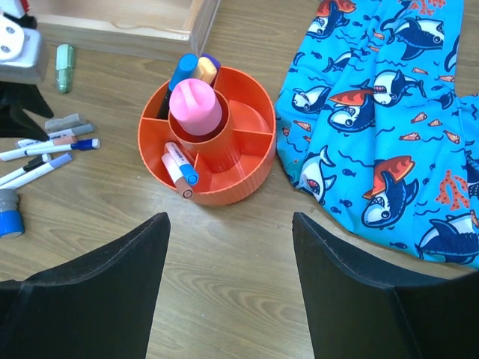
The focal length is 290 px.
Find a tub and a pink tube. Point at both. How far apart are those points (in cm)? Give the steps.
Tub: pixel (224, 196), depth ≈ 31.2 cm
Pink tube: pixel (196, 105), depth ≈ 24.6 cm
Gap in the image plane ≈ 8.2 cm
Depth gap = 31.2 - 24.6 = 6.6 cm
Total distance = √(gap in the image plane² + depth gap²) = √(8.2² + 6.6²) = 10.5 cm
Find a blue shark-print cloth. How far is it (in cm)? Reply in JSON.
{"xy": [389, 112], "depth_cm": 33.2}
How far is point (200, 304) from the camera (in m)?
0.354
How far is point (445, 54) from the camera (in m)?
0.380
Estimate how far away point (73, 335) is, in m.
0.065
